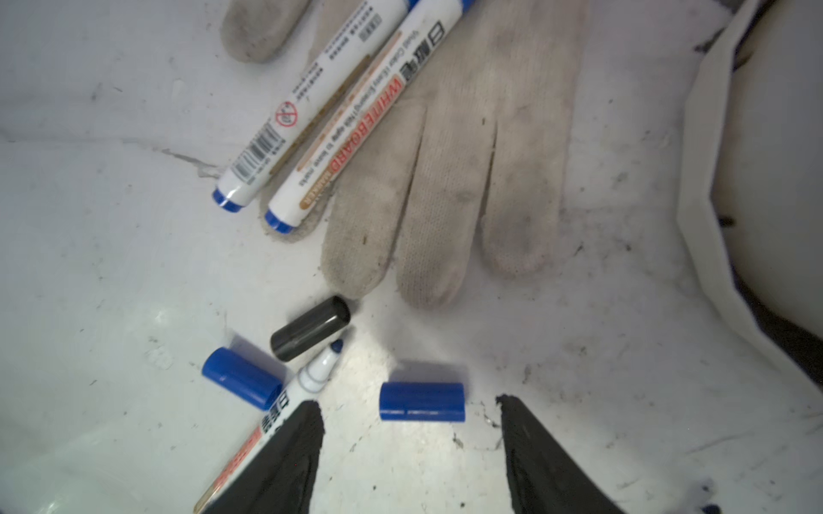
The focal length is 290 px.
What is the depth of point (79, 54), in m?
0.151
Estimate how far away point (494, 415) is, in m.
0.120
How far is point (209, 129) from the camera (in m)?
0.138
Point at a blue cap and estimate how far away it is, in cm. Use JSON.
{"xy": [421, 401], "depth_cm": 11.3}
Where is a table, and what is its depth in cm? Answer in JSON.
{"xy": [133, 267], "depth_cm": 15.3}
